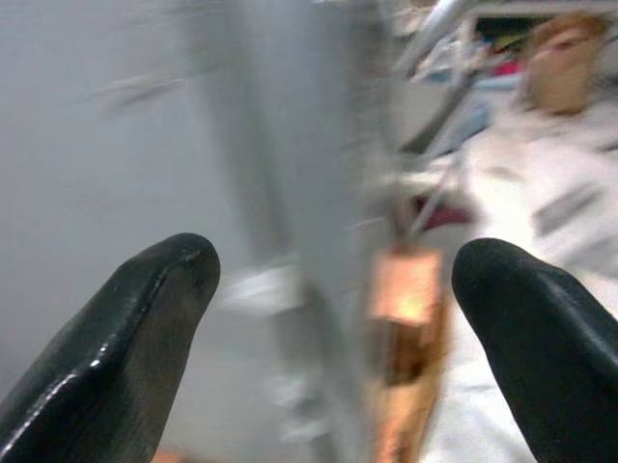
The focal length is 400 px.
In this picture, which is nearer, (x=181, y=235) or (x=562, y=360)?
(x=562, y=360)

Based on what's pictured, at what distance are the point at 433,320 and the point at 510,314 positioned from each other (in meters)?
0.819

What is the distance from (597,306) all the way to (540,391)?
0.060 ft

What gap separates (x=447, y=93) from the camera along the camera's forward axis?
98.3cm

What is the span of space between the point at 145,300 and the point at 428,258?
2.806 feet

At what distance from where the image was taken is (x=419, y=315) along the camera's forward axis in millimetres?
783

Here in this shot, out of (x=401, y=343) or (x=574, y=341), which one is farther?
(x=401, y=343)

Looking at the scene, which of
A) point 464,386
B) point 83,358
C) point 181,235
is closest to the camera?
point 83,358

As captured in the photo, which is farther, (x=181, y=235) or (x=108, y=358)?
(x=181, y=235)

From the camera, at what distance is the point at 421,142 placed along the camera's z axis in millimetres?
851

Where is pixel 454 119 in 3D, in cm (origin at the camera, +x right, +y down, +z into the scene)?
(33.4, -26.4, 91.7)

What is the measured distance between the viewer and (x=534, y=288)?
0.072m

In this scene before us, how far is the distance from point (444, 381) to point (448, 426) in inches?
3.63

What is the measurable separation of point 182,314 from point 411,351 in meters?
0.838

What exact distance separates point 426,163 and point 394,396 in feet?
1.638

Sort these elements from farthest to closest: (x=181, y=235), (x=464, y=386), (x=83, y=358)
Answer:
(x=464, y=386)
(x=181, y=235)
(x=83, y=358)

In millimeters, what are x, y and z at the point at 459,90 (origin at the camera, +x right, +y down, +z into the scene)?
(378, -363, 1001)

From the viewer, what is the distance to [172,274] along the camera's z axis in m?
0.075

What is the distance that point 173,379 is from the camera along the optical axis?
0.262 feet

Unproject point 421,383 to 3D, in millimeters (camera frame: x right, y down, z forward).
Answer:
(230, 314, 819)

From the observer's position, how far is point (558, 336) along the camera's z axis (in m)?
0.065

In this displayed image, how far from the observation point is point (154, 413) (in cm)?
7.0

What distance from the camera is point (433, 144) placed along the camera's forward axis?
0.851 metres
